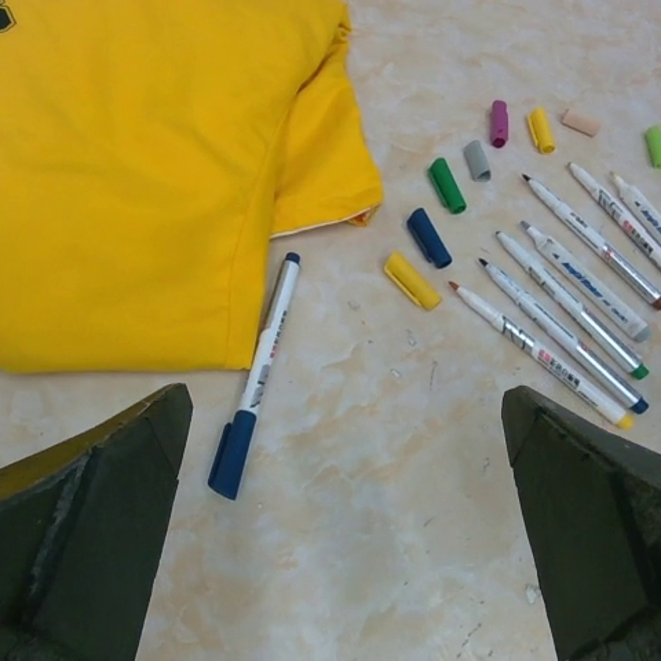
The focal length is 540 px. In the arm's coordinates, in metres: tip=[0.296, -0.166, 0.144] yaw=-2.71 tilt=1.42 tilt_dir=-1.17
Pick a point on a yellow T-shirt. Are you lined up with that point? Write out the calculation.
Yellow T-shirt: at (103, 179)
Spot straight below the gripper: (294, 506)
Gap right in the picture ~ -0.108 m
Gap up in the picture ~ 0.136 m
Picture right, in the arm's axes = (cos(yaw), sin(yaw)) = (cos(-2.71), sin(-2.71)) = (-0.908, -0.418)
Picture up, in the arm's axes = (-sin(yaw), cos(yaw)) = (0.418, -0.908)
Move = gap right * picture right + gap up * picture up = -0.108 * (-0.908, -0.418) + 0.136 * (0.418, -0.908) = (0.155, -0.078) m
New position = tip + move = (0.296, -0.166) + (0.155, -0.078) = (0.451, -0.244) m
Length of the move = sqrt(0.155**2 + (-0.078)**2) = 0.174 m
Lined up (within 0.02 m)? 0.174 >= 0.02, so no
